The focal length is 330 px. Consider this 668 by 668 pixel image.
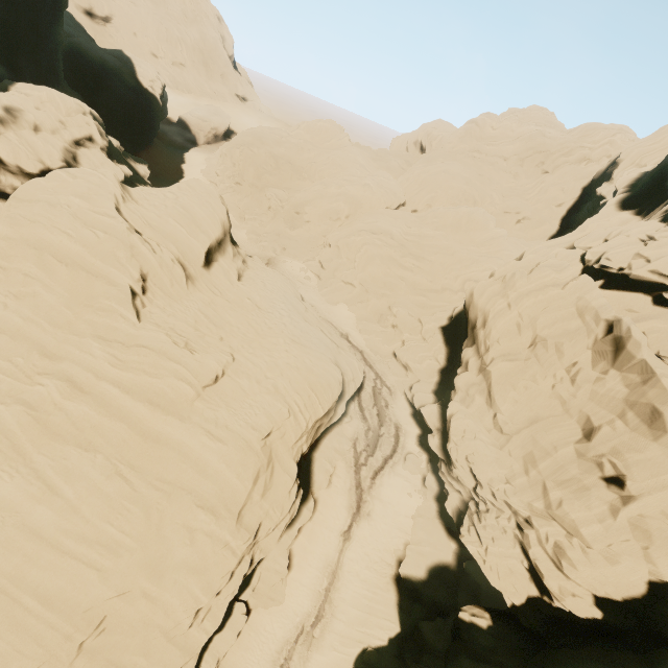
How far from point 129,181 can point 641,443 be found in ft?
158

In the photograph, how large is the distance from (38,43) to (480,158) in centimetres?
5521

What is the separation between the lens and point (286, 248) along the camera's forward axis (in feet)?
152

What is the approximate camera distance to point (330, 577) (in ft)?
72.4

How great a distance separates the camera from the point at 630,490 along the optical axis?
42.7 feet

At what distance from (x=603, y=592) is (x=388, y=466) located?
1543 centimetres

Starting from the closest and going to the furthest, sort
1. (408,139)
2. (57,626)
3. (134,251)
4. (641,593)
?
1. (57,626)
2. (641,593)
3. (134,251)
4. (408,139)

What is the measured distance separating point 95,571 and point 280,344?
522 inches

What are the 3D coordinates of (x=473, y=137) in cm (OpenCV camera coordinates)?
(2014, -2844, 4828)

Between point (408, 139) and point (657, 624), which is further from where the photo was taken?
point (408, 139)

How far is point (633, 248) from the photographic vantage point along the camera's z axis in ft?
55.8

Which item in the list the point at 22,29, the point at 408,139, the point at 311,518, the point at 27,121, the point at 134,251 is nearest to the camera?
the point at 134,251

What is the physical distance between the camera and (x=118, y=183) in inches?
824

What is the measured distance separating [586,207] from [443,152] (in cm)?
2066

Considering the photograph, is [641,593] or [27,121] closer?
[641,593]

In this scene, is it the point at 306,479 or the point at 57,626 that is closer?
the point at 57,626

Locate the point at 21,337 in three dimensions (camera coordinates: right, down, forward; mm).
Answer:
(-14310, 167, 15289)

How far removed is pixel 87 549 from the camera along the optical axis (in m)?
12.6

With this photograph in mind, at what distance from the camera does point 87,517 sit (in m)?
12.9

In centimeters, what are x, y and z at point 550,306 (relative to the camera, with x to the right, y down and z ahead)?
(1176, -150, 1814)

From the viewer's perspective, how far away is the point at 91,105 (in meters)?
48.7

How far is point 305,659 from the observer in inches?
766

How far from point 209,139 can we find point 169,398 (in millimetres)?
70986
